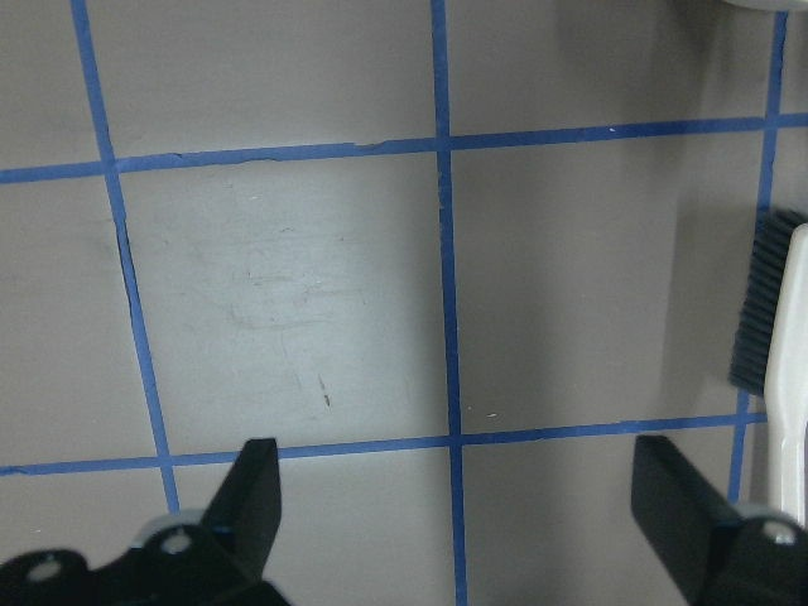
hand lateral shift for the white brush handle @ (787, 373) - right: 9.9 inches
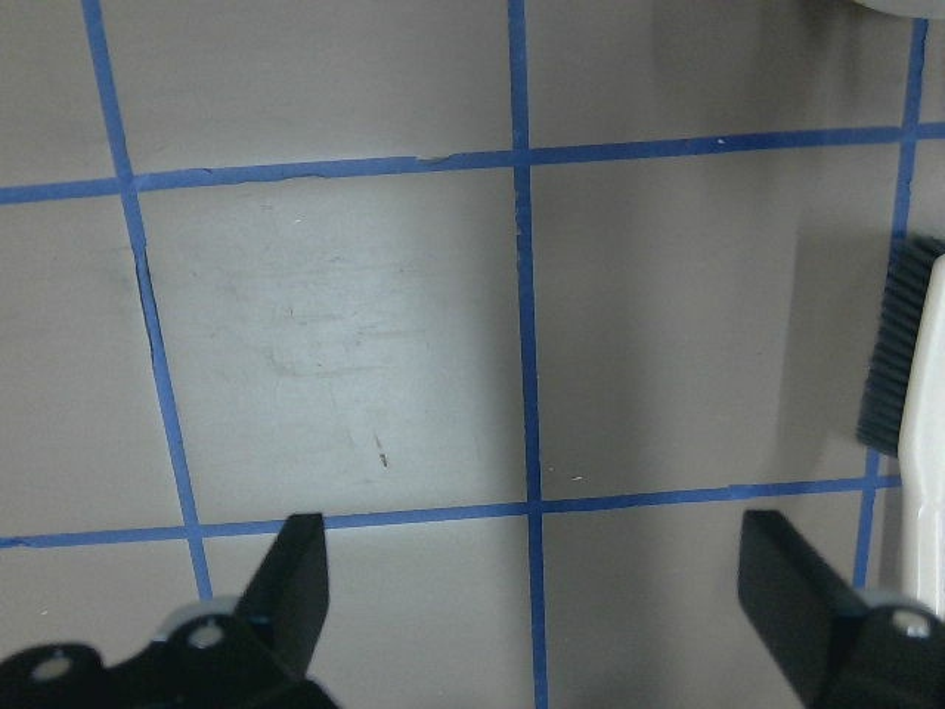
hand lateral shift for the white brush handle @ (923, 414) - right: 9.9 inches
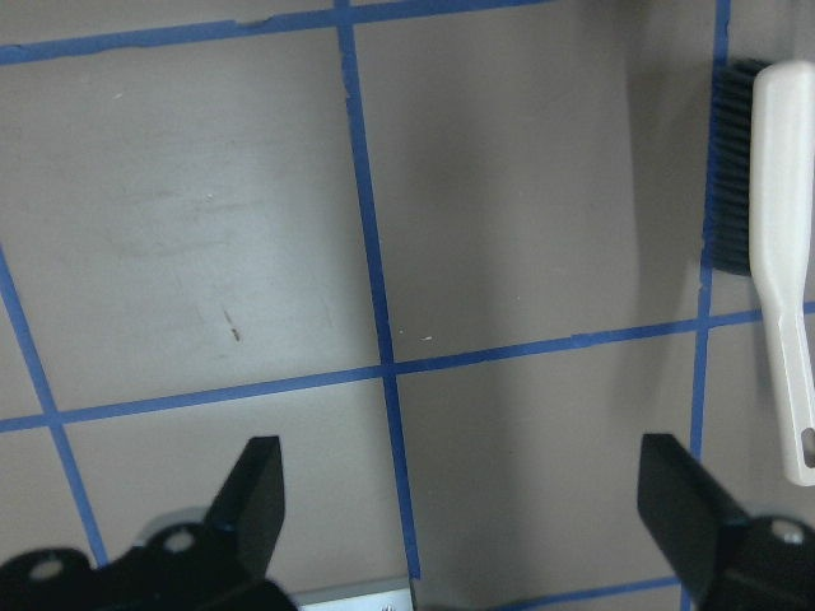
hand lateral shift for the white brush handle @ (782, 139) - right: 7.8 inches
